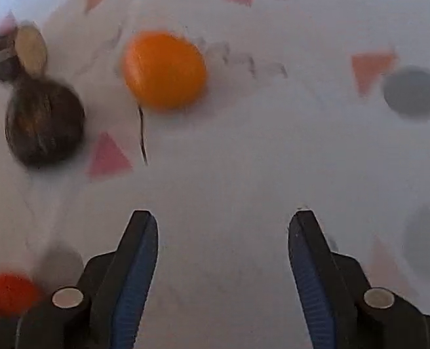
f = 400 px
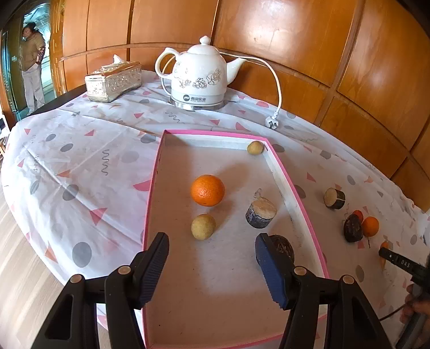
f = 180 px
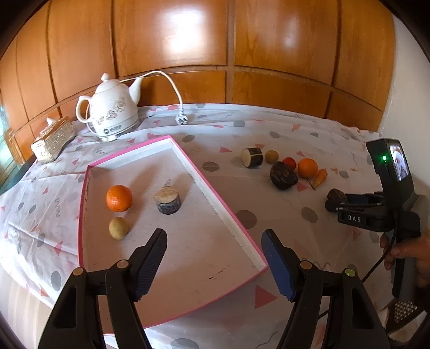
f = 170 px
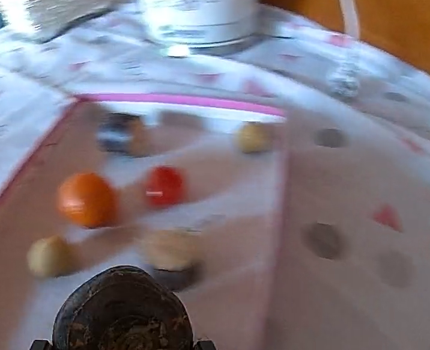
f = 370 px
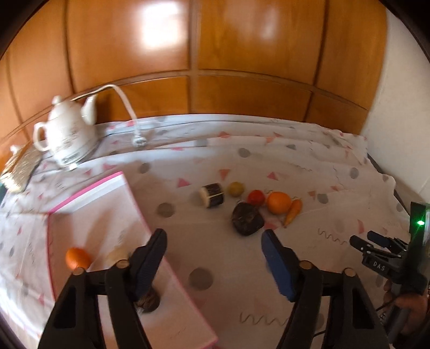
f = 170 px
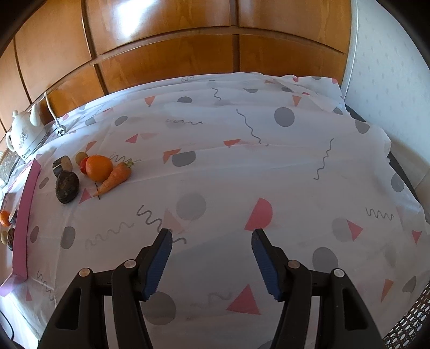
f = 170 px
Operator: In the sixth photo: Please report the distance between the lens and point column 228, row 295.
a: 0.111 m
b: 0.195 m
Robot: a
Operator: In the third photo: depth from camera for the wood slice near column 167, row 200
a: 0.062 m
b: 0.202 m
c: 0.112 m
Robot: b
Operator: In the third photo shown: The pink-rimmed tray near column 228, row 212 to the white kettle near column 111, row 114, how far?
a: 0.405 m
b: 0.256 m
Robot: a
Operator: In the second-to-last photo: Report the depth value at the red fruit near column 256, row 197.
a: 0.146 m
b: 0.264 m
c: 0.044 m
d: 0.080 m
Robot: b
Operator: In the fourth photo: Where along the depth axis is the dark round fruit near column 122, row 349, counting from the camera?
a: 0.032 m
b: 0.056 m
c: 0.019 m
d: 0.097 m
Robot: d
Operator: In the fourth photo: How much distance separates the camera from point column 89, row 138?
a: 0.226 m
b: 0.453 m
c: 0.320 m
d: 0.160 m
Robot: c
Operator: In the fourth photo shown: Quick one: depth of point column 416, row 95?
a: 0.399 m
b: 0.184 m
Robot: a
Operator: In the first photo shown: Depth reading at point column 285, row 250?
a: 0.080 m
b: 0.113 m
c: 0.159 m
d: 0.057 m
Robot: c
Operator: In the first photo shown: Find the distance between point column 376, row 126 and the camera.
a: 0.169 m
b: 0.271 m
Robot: a
